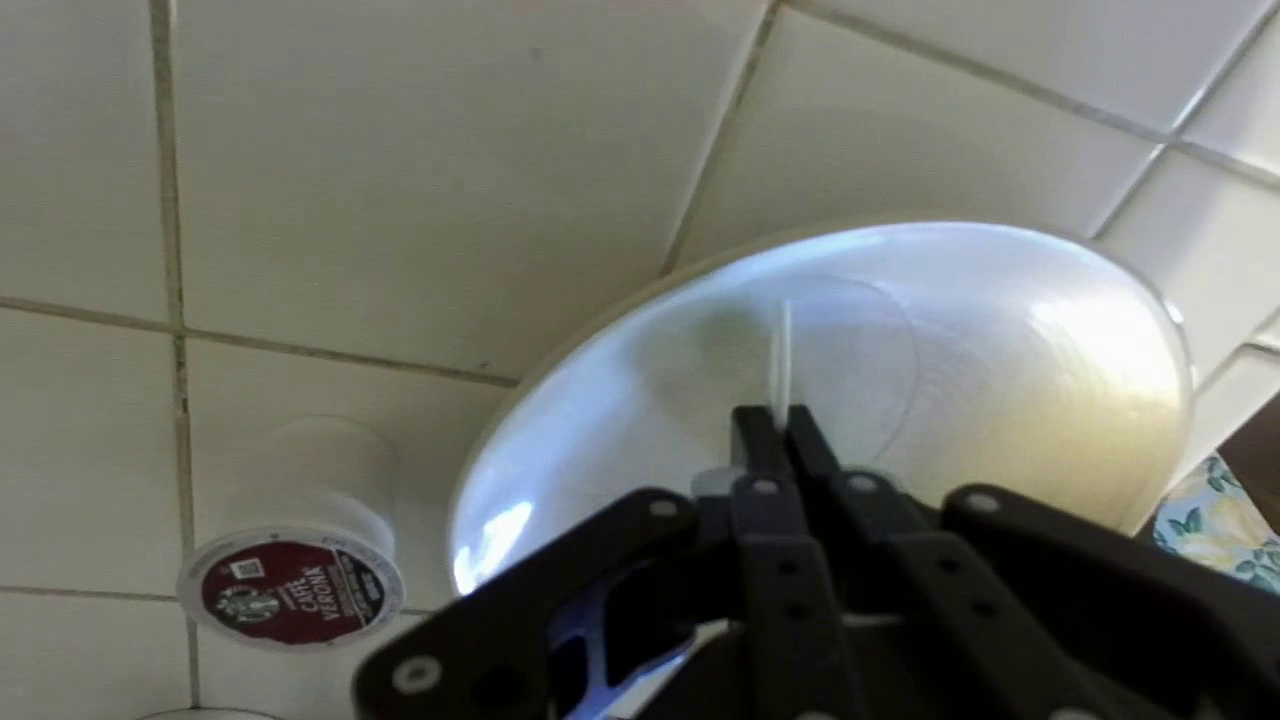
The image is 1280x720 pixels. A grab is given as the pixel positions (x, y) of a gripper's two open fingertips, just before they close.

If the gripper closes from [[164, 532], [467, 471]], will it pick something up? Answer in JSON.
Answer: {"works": true}

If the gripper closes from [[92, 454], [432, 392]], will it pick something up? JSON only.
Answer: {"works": false, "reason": "slips"}

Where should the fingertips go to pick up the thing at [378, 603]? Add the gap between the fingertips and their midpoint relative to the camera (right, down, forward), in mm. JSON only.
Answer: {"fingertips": [[168, 480], [450, 527]], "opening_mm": 73, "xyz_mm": [-90, 39, 203]}

